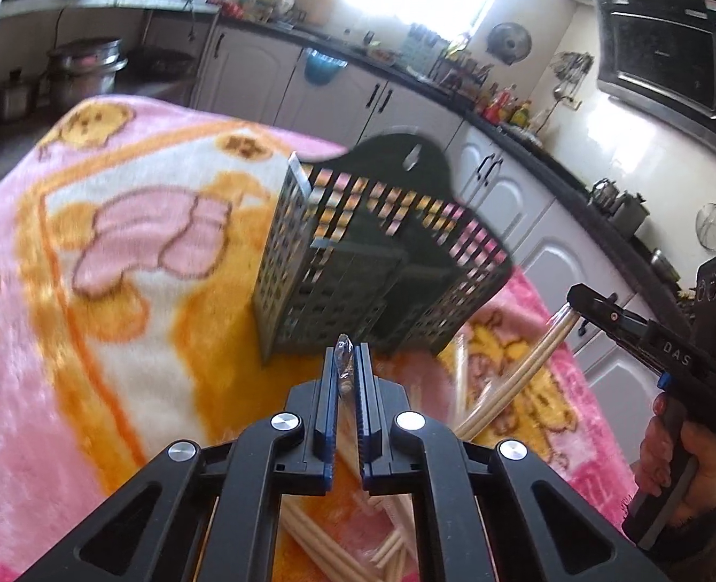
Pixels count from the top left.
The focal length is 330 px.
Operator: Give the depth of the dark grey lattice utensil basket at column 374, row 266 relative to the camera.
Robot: approx. 18.7 cm
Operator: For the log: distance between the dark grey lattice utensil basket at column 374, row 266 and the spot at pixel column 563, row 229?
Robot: approx. 78.4 cm
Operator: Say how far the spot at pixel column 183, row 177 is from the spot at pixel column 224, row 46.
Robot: approx. 128.4 cm
